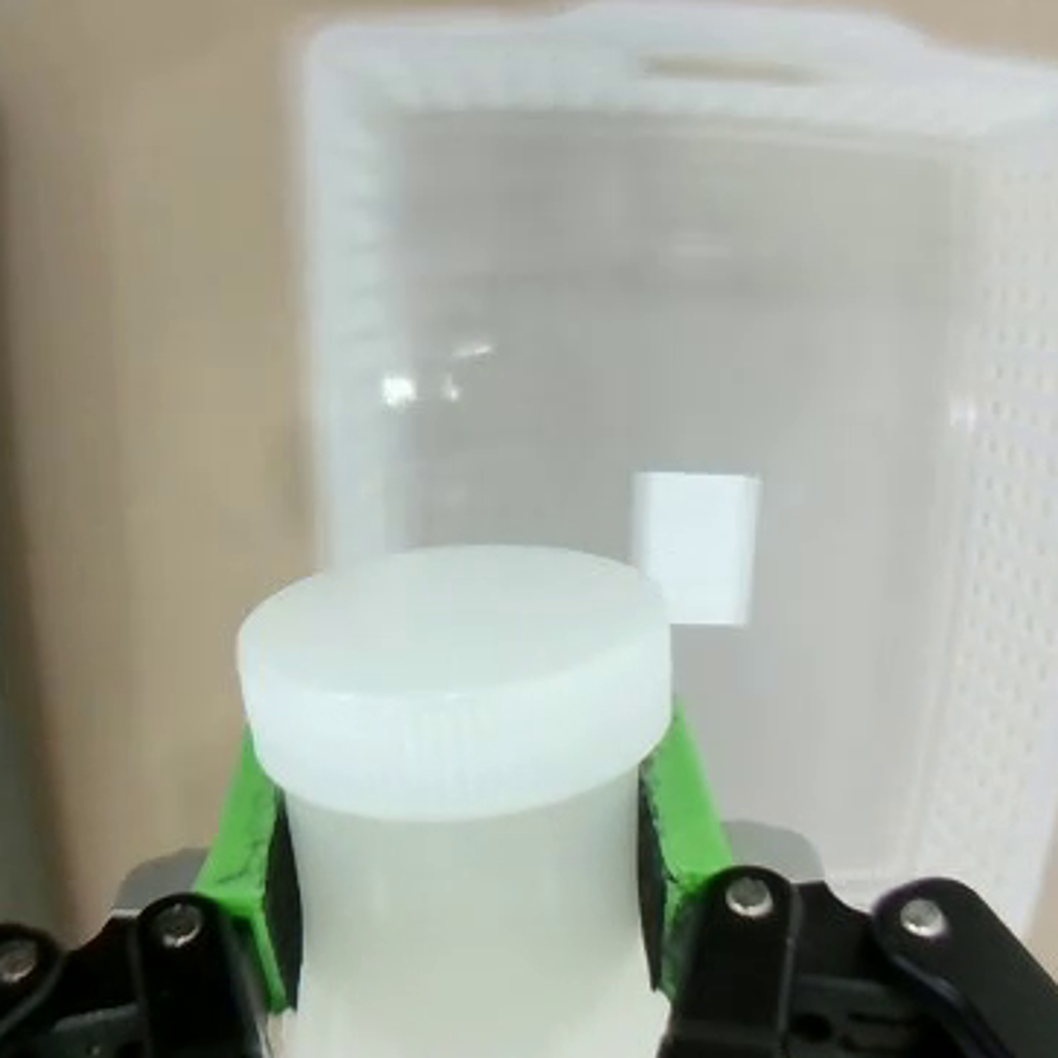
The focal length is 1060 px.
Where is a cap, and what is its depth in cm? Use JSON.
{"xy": [447, 680], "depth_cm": 11.5}
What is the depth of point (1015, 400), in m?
0.30
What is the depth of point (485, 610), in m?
0.13
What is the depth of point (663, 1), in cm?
29.3
